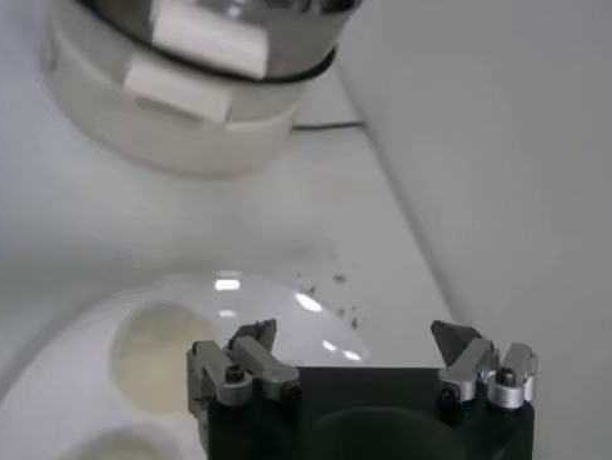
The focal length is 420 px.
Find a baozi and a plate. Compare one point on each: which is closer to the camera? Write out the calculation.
Baozi: at (159, 355), depth ≈ 32.7 cm
Plate: at (71, 364), depth ≈ 29.0 cm
Depths: 29.0 < 32.7
Answer: plate
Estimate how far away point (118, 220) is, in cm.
38.2
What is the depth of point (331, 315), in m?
0.406
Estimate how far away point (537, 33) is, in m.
0.456
